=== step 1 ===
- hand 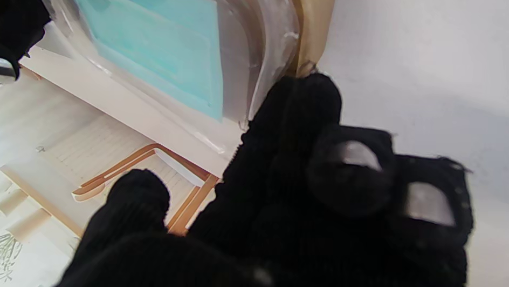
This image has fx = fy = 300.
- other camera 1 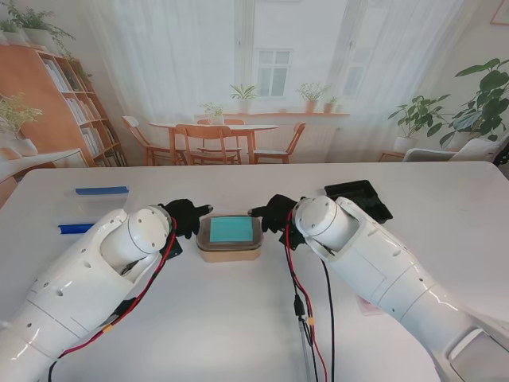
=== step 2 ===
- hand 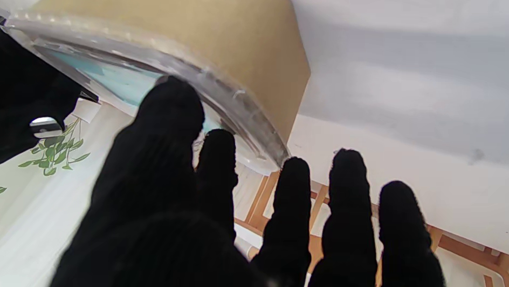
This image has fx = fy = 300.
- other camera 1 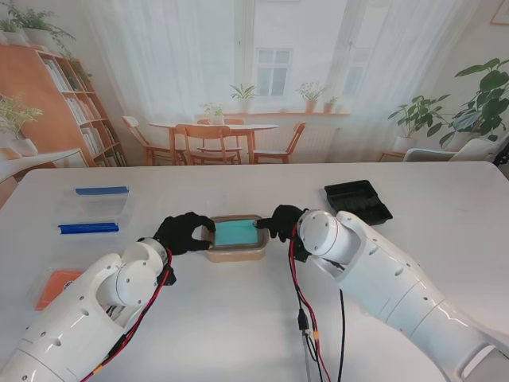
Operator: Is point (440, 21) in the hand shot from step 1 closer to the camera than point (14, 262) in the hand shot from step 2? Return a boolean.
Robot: True
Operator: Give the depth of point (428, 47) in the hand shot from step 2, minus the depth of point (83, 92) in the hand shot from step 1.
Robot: -34.5 cm.
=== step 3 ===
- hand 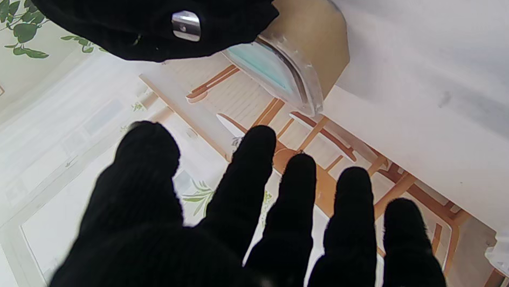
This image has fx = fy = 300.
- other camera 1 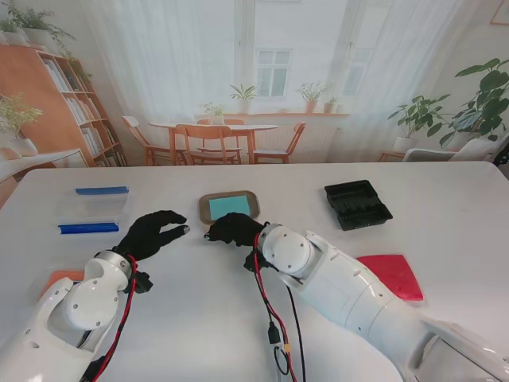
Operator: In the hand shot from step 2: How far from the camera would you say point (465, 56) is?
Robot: 12.0 cm.
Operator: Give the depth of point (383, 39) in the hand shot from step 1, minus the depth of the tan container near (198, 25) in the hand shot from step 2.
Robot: 4.2 cm.
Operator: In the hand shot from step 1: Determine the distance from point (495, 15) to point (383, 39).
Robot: 4.8 cm.
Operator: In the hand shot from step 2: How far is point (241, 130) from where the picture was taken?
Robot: 14.0 cm.
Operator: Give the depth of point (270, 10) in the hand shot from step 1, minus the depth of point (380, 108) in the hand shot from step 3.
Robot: -19.6 cm.
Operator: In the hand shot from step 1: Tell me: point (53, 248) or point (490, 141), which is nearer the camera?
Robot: Point (490, 141).
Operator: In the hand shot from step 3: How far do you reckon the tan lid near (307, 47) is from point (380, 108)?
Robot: 13.5 cm.
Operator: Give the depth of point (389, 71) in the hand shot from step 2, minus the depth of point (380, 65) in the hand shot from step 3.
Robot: -9.6 cm.
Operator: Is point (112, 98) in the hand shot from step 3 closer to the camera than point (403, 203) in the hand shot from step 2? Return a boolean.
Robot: False
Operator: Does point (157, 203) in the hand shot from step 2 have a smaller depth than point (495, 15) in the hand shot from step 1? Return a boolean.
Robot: True
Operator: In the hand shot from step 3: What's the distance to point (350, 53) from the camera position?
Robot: 25.7 cm.
